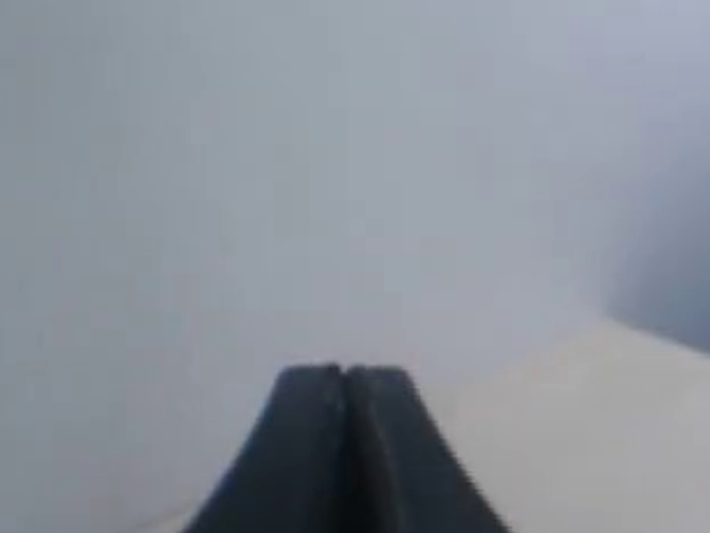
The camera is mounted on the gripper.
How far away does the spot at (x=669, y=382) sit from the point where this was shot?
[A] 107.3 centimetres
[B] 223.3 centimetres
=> A
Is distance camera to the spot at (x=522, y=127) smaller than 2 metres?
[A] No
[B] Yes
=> B
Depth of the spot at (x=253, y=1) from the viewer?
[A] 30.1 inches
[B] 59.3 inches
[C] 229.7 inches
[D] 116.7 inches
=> A
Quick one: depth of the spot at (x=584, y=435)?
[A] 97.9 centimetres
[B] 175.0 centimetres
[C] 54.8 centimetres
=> A
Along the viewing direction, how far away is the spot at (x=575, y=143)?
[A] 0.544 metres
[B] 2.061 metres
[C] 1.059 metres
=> C
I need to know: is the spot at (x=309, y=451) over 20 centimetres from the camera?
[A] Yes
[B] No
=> B
